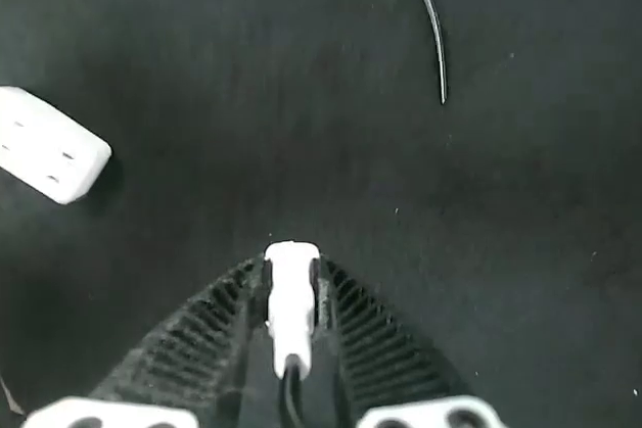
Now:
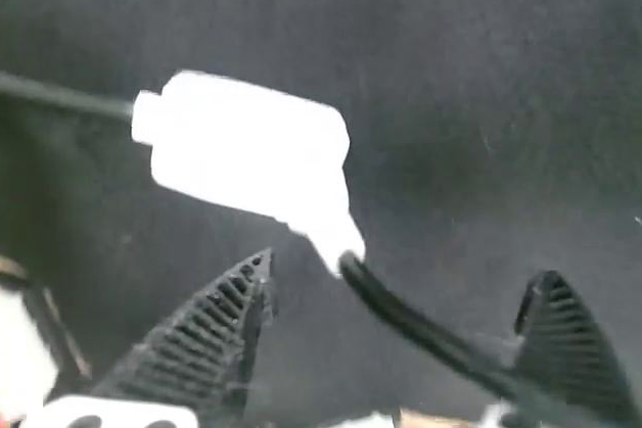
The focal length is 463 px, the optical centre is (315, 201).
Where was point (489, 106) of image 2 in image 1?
[258, 128]
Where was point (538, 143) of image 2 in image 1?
[299, 149]
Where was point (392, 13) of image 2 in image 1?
[180, 77]
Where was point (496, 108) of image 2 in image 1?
[263, 128]
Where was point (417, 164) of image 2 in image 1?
[225, 175]
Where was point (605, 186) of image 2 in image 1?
[359, 176]
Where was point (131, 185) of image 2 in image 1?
[37, 213]
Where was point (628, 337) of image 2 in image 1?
[445, 314]
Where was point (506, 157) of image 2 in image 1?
[283, 162]
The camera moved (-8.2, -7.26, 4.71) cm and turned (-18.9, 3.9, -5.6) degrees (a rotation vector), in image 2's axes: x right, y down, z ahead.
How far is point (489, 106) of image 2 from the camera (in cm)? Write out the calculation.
Match in image 1: (258, 128)
Lens distortion: small
Without the rotation = (258, 128) rotated by (18.9, -3.9, 5.6) degrees = (233, -53)
Disparity in x = 233 − 489 = -256 px
Pixels from centre = 233 − 315 = -82 px
Depth = (focal length × move right − pixels from centre × move ahead) / disparity = (463 × (-8.2) − (-82) × 4.71) / (-256) = (-3796.6 − (-386.22)) / (-256) = -3410.38 / (-256) = 13.3 cm
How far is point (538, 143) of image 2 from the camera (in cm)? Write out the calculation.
Match in image 1: (299, 149)
Lens distortion: small
Without the rotation = (299, 149) rotated by (18.9, -3.9, 5.6) degrees = (278, -22)
Disparity in x = 278 − 538 = -260 px
Pixels from centre = 278 − 315 = -37 px
Depth = (focal length × move right − pixels from centre × move ahead) / disparity = (463 × (-8.2) − (-37) × 4.71) / (-260) = (-3796.6 − (-174.27)) / (-260) = -3622.33 / (-260) = 13.9 cm
